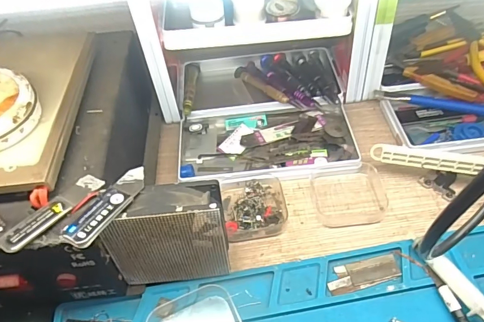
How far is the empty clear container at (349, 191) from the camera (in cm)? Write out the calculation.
Edge pixels: (310, 195), (387, 195)
Actual size ≈ 6.9 cm
Size in the image = 387 - 310 = 77 px
Focal length ≈ 390 px
Depth = focal length · actual size / size in the image = 390 · 6.9 / 77 = 34.9 cm
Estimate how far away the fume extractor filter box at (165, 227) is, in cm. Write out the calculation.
Edge pixels: (99, 235), (227, 234)
Actual size ≈ 9.2 cm
Size in the image = √((227 - 99)² + (235 - 234)²) = 128 px
Depth = focal length · actual size / size in the image = 390 · 9.2 / 128 = 28.0 cm
